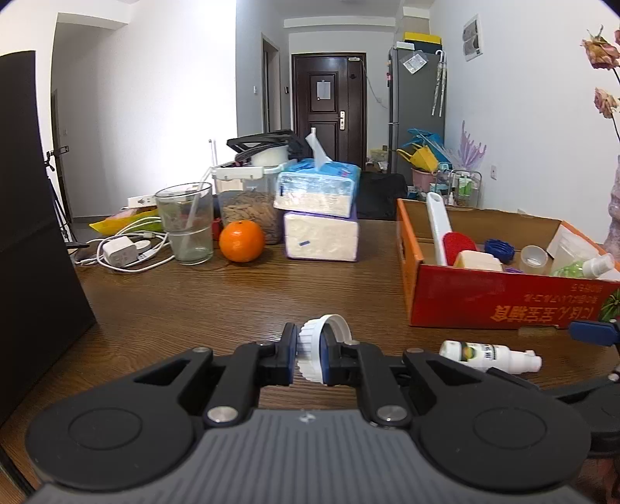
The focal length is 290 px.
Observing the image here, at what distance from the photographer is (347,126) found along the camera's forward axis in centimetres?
418.6

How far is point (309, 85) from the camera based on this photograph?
3.98 m

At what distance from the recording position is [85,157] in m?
2.70

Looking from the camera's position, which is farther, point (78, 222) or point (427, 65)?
point (78, 222)

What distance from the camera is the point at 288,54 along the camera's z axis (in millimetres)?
3716

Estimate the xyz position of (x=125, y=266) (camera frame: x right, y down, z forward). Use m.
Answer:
(-0.285, 0.012, 0.388)

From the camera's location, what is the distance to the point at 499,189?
4.850 ft

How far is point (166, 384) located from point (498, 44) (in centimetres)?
210.7

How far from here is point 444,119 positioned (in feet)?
8.07

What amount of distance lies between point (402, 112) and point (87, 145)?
3693 mm

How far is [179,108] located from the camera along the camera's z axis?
233.2cm

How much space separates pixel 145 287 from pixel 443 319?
359 millimetres

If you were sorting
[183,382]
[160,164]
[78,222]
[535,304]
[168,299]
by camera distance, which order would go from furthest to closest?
1. [78,222]
2. [160,164]
3. [168,299]
4. [535,304]
5. [183,382]

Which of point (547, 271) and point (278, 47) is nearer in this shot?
point (547, 271)

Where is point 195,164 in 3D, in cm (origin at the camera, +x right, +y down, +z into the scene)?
(-110.0, -91.0, 256.7)

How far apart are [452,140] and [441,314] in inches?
103.63

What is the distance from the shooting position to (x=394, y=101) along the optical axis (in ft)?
8.19

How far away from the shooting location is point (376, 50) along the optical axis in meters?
3.49

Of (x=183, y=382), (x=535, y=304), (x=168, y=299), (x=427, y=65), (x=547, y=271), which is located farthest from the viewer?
(x=427, y=65)

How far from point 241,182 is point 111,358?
0.973 ft

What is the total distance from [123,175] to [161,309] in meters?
3.27

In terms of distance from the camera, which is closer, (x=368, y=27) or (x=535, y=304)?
(x=535, y=304)

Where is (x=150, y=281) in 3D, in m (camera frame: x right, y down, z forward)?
(-0.217, 0.031, 0.357)
